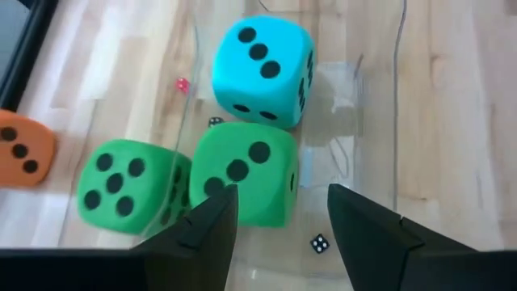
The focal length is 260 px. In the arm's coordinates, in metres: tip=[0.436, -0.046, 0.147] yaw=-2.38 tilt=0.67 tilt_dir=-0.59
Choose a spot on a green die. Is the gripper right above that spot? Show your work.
Green die: pixel (246, 153)
Going straight down, the gripper lands at: (300, 213)
Offset right in the image ≈ -0.034 m
Offset up in the image ≈ 0.041 m
Image right, in the arm's axes = (cos(yaw), sin(yaw)) = (cos(-2.38), sin(-2.38)) = (-0.724, -0.690)
Image up, in the arm's axes = (-sin(yaw), cos(yaw)) = (0.690, -0.724)
Move = offset right × image right + offset up × image up = -0.034 × (-0.724, -0.690) + 0.041 × (0.690, -0.724) = (0.053, -0.006) m
Target = tip + move = (0.436, -0.046) + (0.053, -0.006) = (0.489, -0.052) m
Distance to move = √(0.053² + (-0.006)²) = 0.053 m
Lined up (within 0.02 m)? 0.053 ≥ 0.02, so no
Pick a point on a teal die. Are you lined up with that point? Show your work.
Teal die: pixel (264, 61)
Going straight down, the gripper lands at: (300, 213)
Offset right in the image ≈ -0.020 m
Offset up in the image ≈ 0.120 m
Image right, in the arm's axes = (cos(yaw), sin(yaw)) = (cos(-2.38), sin(-2.38)) = (-0.724, -0.690)
Image up, in the arm's axes = (-sin(yaw), cos(yaw)) = (0.690, -0.724)
Move = offset right × image right + offset up × image up = -0.020 × (-0.724, -0.690) + 0.120 × (0.690, -0.724) = (0.097, -0.073) m
Target = tip + move = (0.436, -0.046) + (0.097, -0.073) = (0.533, -0.119) m
Distance to move = √(0.097² + (-0.073)²) = 0.121 m
Lined up (within 0.02 m)? 0.121 ≥ 0.02, so no
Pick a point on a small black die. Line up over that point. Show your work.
Small black die: pixel (320, 245)
Going straight down, the gripper lands at: (300, 213)
Offset right in the image ≈ 0.018 m
Offset up in the image ≈ -0.029 m
Image right, in the arm's axes = (cos(yaw), sin(yaw)) = (cos(-2.38), sin(-2.38)) = (-0.724, -0.690)
Image up, in the arm's axes = (-sin(yaw), cos(yaw)) = (0.690, -0.724)
Move = offset right × image right + offset up × image up = 0.018 × (-0.724, -0.690) + (-0.029) × (0.690, -0.724) = (-0.033, 0.009) m
Target = tip + move = (0.436, -0.046) + (-0.033, 0.009) = (0.403, -0.037) m
Distance to move = √((-0.033)² + 0.009²) = 0.034 m
Lined up to begin with (within 0.02 m)? 0.034 ≥ 0.02, so no
